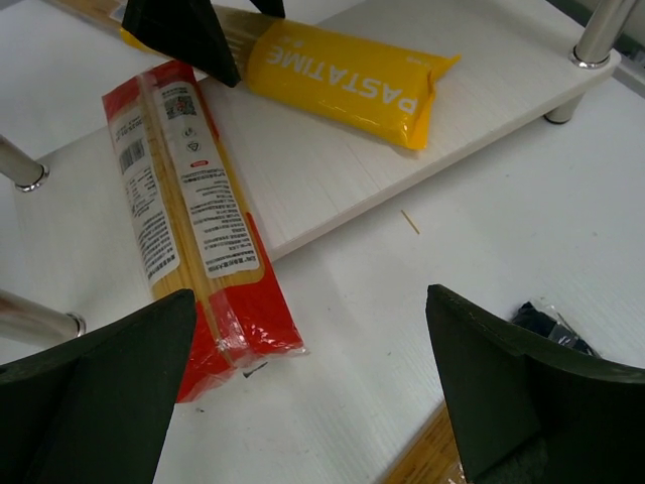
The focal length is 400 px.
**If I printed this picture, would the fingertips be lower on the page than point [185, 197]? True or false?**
True.

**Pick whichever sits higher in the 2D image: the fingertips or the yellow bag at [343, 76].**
In the 2D image, the yellow bag at [343, 76] appears higher than the fingertips.

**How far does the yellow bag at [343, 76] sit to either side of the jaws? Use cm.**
Laterally, the yellow bag at [343, 76] lies away from the gripper tips by 2.1 cm to the right.

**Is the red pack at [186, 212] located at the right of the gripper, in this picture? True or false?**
false

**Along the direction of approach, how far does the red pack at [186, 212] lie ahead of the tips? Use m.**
Measured along the approach axis, the fingertips are short of the red pack at [186, 212] by 0.113 m.

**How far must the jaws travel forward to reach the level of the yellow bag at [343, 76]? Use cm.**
Looking down the gripper's axis, the fingertips are behind the yellow bag at [343, 76] by 21.7 cm.

